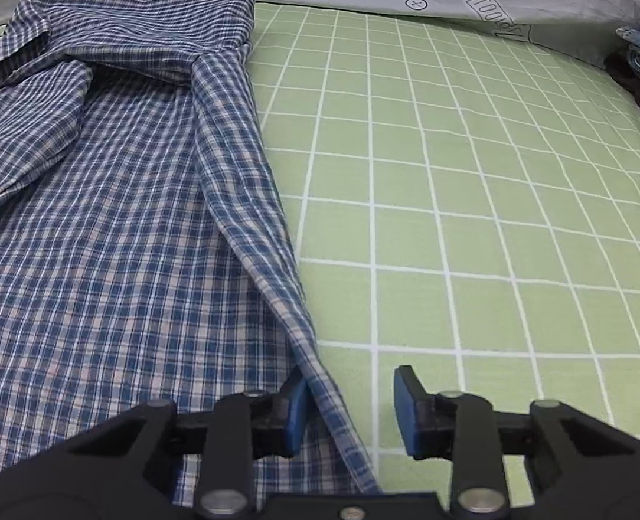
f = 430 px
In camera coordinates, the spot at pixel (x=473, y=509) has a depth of 0.05 m.
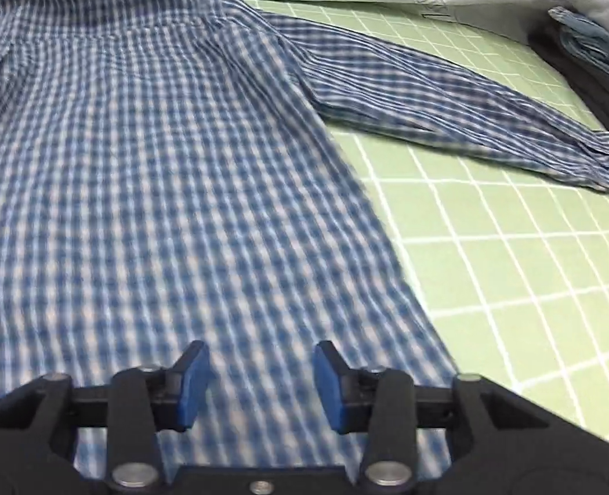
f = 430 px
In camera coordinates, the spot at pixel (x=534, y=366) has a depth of 0.18 m.
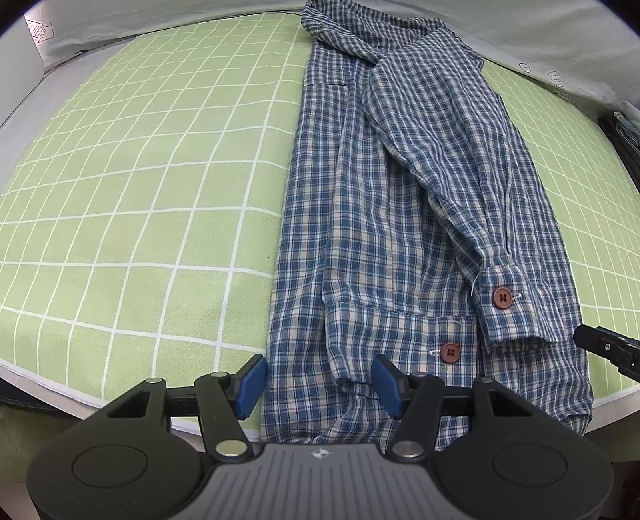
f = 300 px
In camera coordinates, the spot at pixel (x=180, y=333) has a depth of 0.16 m.
